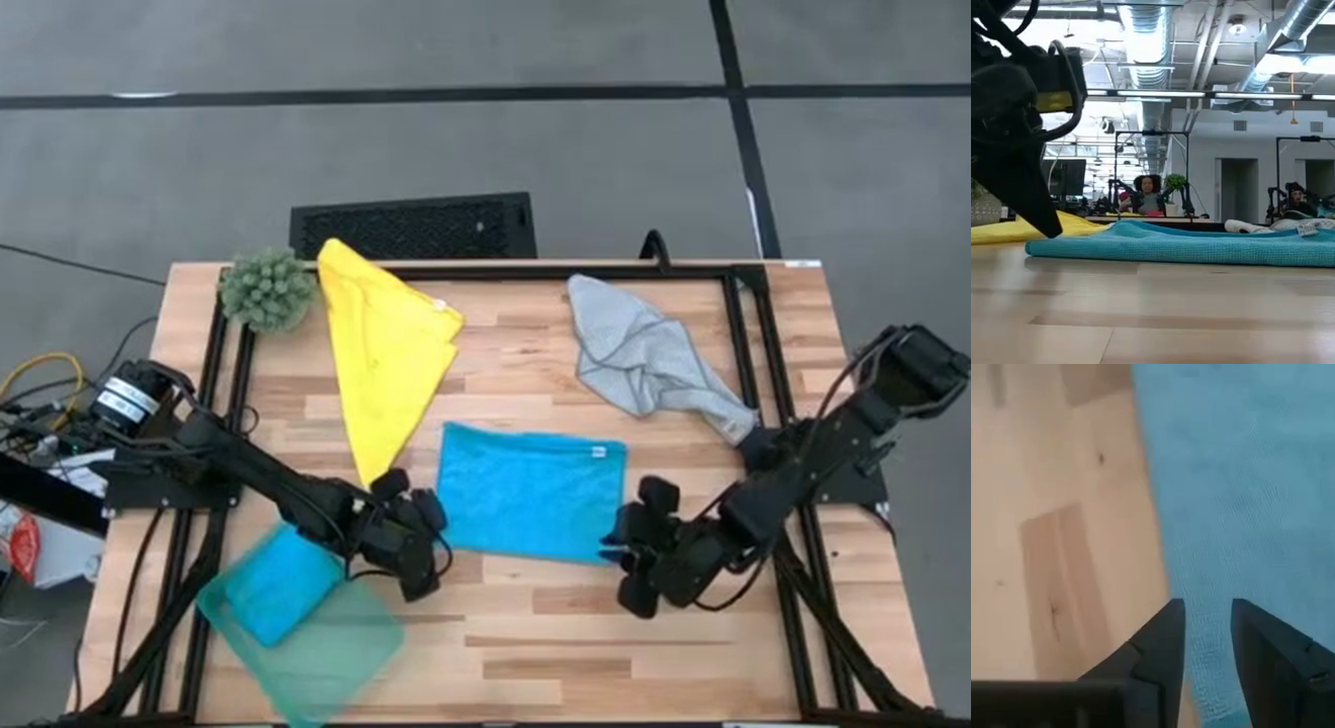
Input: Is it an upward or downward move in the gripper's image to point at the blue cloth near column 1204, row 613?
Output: down
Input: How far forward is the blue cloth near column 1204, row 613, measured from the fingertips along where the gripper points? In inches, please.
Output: 1.4
